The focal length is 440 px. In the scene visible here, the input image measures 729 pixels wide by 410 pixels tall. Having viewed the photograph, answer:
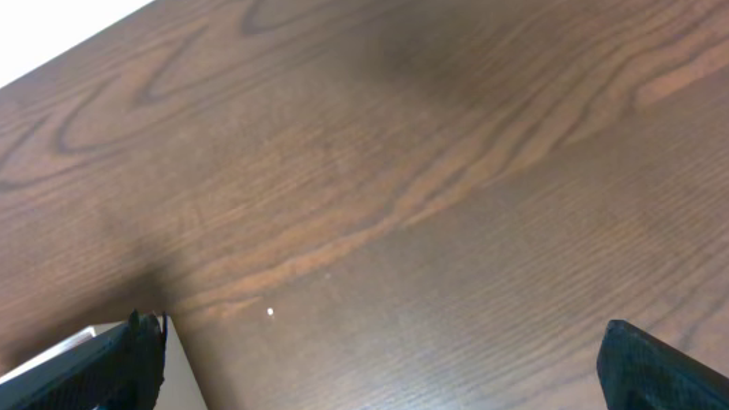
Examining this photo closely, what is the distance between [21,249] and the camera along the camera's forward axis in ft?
1.530

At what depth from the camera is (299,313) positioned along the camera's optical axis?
1.289 ft

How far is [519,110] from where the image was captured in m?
0.380

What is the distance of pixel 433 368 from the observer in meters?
0.361

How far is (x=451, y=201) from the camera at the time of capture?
14.96 inches

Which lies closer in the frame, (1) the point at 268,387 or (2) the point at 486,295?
(2) the point at 486,295

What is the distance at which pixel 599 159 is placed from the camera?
1.178 feet

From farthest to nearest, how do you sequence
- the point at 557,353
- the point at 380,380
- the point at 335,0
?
the point at 335,0 → the point at 380,380 → the point at 557,353

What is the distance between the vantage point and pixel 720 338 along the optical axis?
321 millimetres

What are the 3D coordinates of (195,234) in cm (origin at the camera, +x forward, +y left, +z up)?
(42.7, 16.0, -2.8)

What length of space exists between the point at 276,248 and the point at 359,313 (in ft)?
0.316

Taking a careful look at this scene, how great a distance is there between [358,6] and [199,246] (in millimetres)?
278

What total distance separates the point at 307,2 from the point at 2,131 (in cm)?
37.0

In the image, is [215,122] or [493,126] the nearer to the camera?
[493,126]

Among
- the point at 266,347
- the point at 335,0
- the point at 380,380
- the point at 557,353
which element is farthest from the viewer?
the point at 335,0

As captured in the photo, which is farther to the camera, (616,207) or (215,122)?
(215,122)

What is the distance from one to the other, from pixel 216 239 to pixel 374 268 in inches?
6.06

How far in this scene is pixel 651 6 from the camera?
1.211 feet

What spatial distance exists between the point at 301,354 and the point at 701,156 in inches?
14.48

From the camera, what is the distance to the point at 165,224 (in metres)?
0.435

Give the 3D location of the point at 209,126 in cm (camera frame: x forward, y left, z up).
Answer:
(44.3, 15.4, 7.8)

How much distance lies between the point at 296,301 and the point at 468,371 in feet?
0.512

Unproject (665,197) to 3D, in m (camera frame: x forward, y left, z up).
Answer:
(0.344, -0.241, 0.006)
